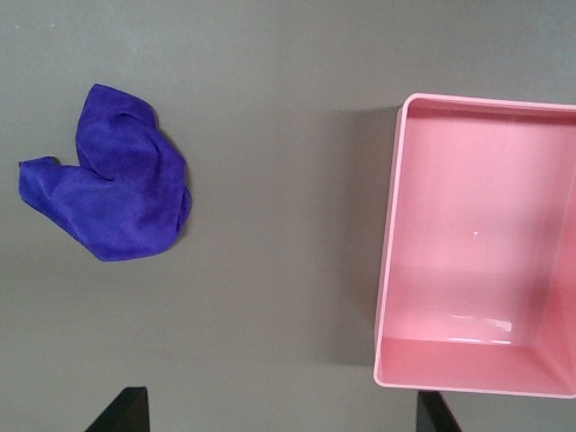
Q1. Does the surface at 388,340 lie beyond 91 centimeters of the camera?
(a) Yes
(b) No
A1. b

Q2. How much distance separates the camera from the surface at 425,160?
(a) 27.5 centimeters
(b) 106.4 centimeters
(c) 54.1 centimeters
A2. c

Q3. Between the surface at 436,248 and the surface at 528,108, which is further from where the shot was taken?
(a) the surface at 528,108
(b) the surface at 436,248
A3. b

Q4. What's the distance to the surface at 456,373 from the camera position?
(a) 52.3 centimeters
(b) 29.9 centimeters
A4. a

Q5. Give the 3D distance separating the surface at 425,160 and the surface at 456,373.
(a) 73.4 centimeters
(b) 43.5 centimeters
(c) 25.7 centimeters
(d) 15.2 centimeters
A5. c

Q6. how far the surface at 494,370 from the surface at 436,248
(a) 7.5 centimeters
(b) 16.3 centimeters
A6. b

Q7. distance the surface at 481,4 and the surface at 388,340
(a) 63.9 centimeters
(b) 41.9 centimeters
A7. b

